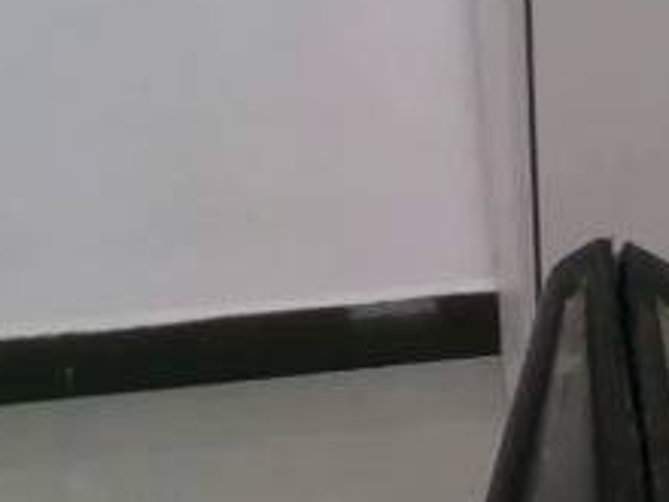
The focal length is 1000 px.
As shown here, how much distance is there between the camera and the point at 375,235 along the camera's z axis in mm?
724

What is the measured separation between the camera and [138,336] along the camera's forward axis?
2.503 feet

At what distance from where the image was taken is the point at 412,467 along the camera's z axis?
2.297ft

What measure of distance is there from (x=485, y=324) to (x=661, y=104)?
356 millimetres

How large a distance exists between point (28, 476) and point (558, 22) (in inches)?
20.88

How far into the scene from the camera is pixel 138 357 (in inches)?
30.36

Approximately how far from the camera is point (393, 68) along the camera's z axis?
2.164 feet

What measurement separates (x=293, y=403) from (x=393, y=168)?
196 mm

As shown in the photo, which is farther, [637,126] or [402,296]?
[402,296]

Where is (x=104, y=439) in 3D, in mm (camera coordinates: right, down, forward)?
(-163, 139, 765)

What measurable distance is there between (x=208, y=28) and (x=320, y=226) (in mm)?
154

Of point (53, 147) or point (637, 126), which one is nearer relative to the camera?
point (637, 126)

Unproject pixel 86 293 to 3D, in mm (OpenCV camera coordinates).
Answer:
(-171, 32, 756)

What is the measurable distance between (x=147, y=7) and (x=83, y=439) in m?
0.318

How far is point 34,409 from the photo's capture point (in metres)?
0.798

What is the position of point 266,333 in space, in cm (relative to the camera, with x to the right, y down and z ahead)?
(-4.7, 6.1, 75.8)

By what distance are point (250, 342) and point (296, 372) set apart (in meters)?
0.043

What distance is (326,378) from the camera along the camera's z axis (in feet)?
2.540

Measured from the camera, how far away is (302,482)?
0.706 meters

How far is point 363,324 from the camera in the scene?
0.757 meters
